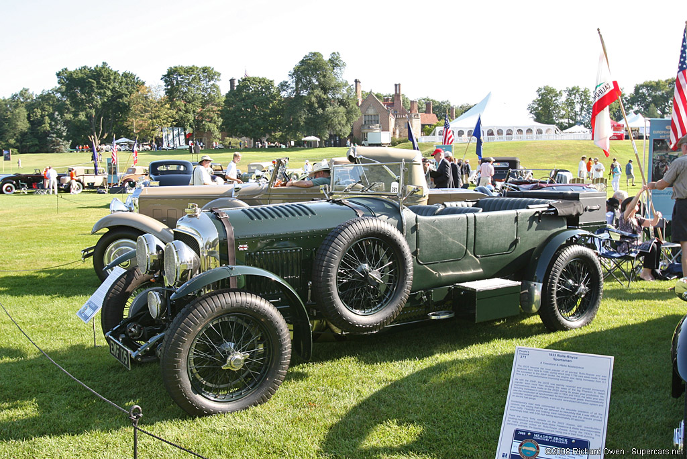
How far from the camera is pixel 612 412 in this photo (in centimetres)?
354

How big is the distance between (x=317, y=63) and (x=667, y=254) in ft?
211

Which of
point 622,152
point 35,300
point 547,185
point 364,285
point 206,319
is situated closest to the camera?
point 206,319

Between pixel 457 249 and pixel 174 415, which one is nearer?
pixel 174 415

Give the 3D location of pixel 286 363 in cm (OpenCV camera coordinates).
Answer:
(-40, 93, 373)

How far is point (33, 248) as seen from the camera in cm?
1083

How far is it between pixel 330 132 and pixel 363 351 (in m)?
65.9

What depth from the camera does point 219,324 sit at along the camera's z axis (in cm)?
360

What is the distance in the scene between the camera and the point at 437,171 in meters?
12.3

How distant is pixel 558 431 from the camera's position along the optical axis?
2.71 m

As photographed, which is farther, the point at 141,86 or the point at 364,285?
the point at 141,86

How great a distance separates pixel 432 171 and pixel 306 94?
194 ft

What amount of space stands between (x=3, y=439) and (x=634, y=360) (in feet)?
15.2

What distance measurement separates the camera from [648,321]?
5559 mm

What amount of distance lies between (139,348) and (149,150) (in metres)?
75.1

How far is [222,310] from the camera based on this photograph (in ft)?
11.4

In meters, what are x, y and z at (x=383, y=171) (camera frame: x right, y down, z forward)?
(0.38, -0.55, 5.14)

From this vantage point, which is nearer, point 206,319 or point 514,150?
point 206,319

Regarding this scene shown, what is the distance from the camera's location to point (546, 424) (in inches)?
108

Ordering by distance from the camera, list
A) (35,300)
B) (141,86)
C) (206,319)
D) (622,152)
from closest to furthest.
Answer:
(206,319)
(35,300)
(622,152)
(141,86)

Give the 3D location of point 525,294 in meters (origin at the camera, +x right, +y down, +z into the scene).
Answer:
(1.71, 0.61, 5.04)

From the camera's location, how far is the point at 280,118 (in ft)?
246

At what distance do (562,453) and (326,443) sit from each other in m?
1.34
